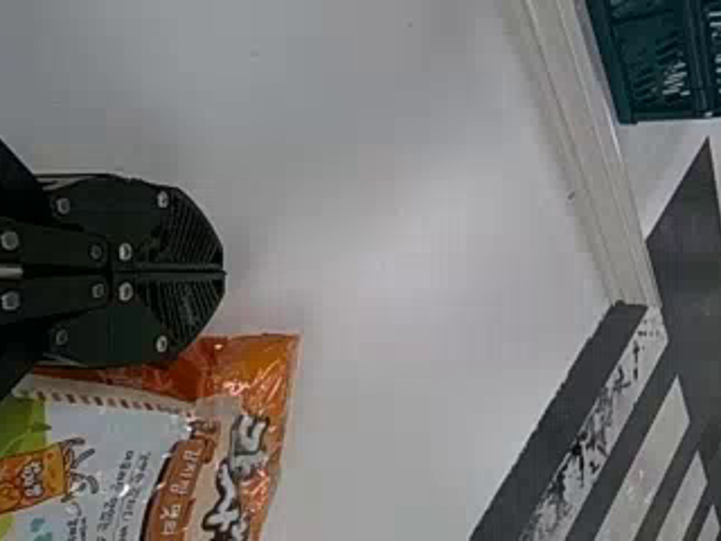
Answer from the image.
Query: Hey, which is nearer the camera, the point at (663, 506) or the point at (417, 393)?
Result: point at (417, 393)
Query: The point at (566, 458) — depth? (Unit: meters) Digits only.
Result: 2.12
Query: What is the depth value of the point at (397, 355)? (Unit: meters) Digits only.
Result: 0.32
